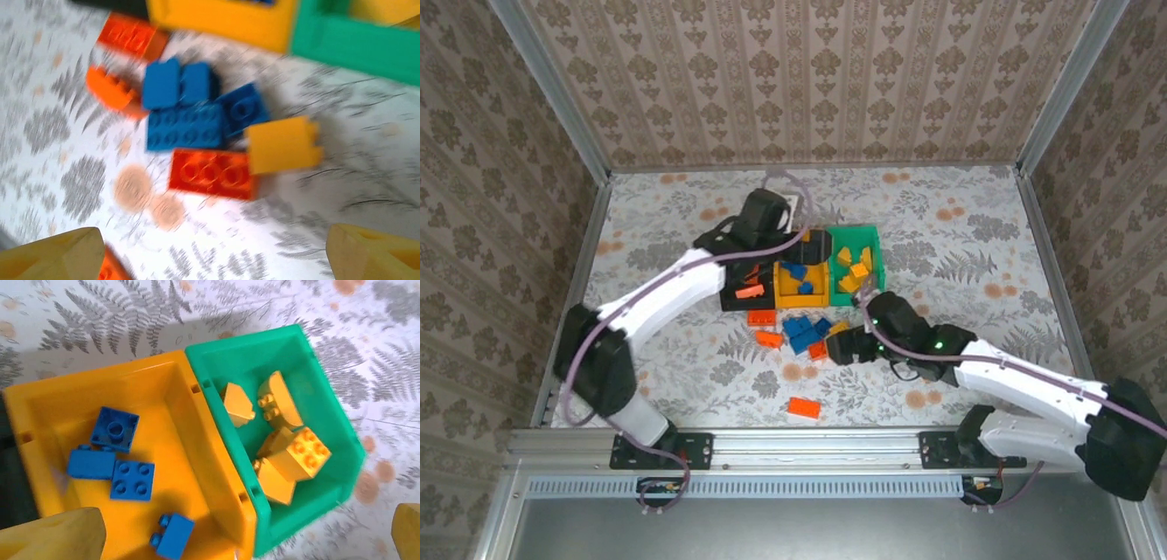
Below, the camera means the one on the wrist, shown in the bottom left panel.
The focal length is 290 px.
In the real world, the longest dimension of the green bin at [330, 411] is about 0.180 meters.
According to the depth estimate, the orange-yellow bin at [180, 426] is 0.271 meters from the camera.
